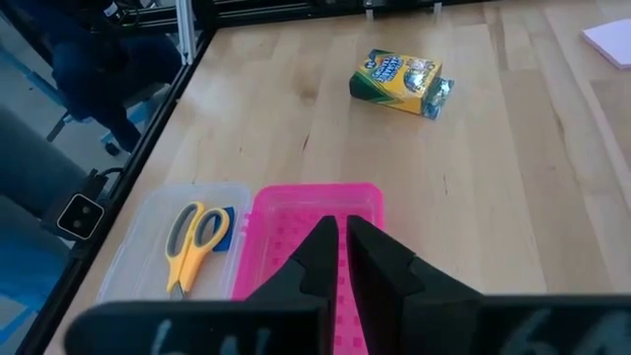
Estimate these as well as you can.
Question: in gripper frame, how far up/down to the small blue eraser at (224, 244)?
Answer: 136 millimeters down

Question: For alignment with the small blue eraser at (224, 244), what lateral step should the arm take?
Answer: 109 millimeters to the left

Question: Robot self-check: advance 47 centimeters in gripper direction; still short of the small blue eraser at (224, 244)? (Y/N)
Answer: N

